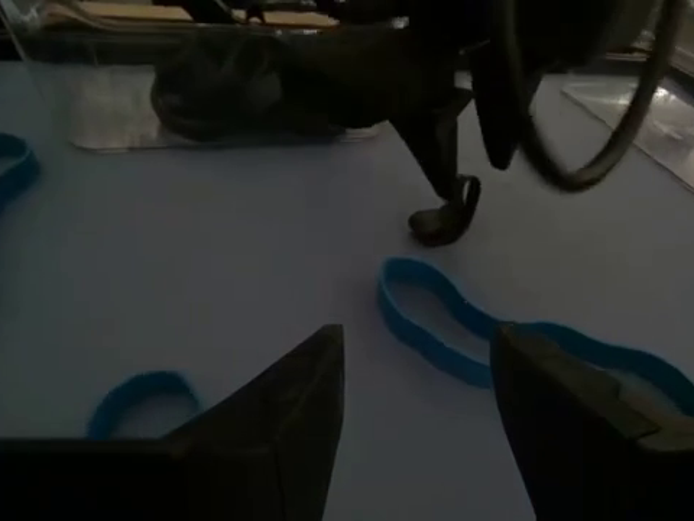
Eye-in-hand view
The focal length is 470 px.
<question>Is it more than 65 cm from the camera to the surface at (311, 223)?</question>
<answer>No</answer>
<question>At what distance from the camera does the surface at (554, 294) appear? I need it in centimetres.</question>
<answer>Roughly 25.6 cm from the viewpoint.</answer>
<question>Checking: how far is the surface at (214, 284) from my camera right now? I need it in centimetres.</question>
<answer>Approximately 24.4 cm.</answer>
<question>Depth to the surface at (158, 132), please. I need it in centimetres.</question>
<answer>It's 33.5 cm away.</answer>
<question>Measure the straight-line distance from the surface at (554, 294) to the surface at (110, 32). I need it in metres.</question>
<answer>roughly 0.302 m</answer>
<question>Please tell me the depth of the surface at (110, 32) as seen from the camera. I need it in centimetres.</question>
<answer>I'd estimate 29.0 cm.</answer>
